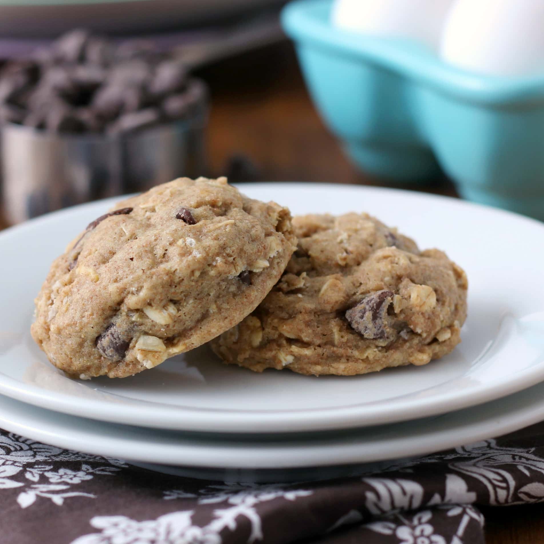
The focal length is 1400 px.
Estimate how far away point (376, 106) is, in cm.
48.1
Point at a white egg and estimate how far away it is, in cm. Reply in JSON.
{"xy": [520, 25], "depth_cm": 41.3}
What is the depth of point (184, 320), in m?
0.296
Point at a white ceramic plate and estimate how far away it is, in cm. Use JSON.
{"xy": [280, 445], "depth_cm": 27.9}
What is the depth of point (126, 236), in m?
0.310
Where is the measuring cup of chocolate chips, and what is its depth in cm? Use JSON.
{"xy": [92, 123], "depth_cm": 46.3}
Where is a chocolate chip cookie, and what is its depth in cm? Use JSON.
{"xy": [159, 278], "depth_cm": 29.5}
